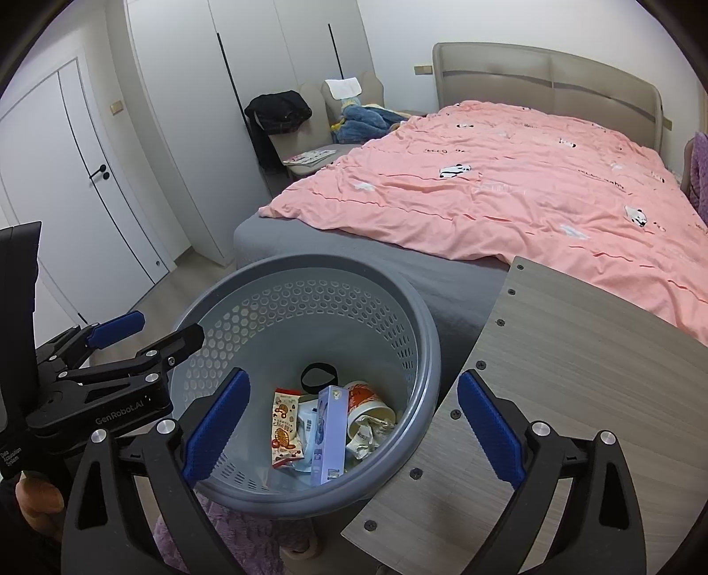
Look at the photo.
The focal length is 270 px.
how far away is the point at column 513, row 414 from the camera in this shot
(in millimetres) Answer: roughly 75 millimetres
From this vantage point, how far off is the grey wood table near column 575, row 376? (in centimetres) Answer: roughly 15.9 centimetres
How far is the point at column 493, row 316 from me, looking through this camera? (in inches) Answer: roughly 8.7 inches
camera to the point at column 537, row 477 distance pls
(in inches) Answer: roughly 1.8 inches
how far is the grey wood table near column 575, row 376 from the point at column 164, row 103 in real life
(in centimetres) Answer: roughly 172.5 centimetres
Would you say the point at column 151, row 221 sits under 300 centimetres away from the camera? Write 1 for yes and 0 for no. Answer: 1
